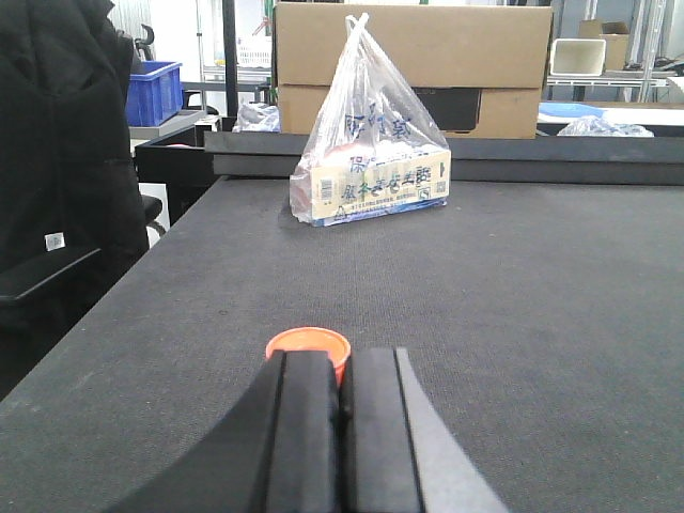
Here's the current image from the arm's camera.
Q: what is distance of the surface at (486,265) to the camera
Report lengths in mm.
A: It's 579mm away.
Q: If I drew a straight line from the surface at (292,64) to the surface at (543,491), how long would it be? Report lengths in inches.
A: The distance is about 28.9in.
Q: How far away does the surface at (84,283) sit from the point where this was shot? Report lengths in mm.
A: It's roughly 959mm from the lens.
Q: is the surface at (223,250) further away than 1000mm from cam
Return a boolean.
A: false
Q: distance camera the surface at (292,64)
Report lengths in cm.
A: The camera is 86.5cm from the surface at (292,64).
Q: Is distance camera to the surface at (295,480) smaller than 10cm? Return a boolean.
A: true
